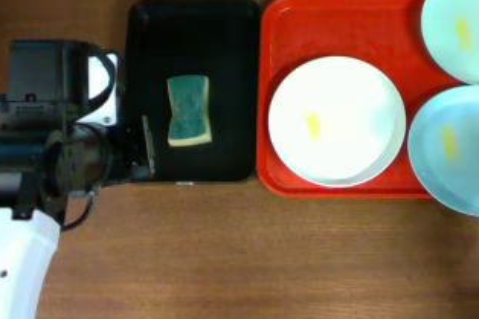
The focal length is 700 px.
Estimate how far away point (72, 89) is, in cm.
55.8
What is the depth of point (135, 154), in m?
0.650
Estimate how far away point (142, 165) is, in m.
0.649
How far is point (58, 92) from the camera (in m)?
0.541
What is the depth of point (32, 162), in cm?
47.0
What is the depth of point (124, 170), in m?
0.650
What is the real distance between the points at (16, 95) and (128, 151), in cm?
14.1
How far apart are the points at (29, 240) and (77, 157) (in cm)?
7.8
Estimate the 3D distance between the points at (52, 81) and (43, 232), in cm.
12.2
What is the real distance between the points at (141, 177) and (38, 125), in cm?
13.8
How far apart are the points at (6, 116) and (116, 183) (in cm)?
14.6
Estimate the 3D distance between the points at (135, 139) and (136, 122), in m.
0.016
